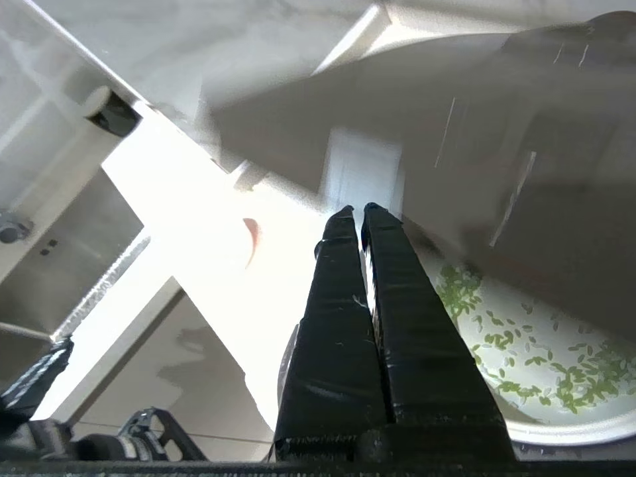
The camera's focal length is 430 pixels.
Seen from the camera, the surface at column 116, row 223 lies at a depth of 1164mm.
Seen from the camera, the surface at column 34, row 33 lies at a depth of 955mm.
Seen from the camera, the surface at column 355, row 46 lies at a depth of 724mm.
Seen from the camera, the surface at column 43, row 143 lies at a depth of 1074mm.
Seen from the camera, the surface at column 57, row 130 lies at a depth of 1076mm.
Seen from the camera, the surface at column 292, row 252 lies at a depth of 621mm.
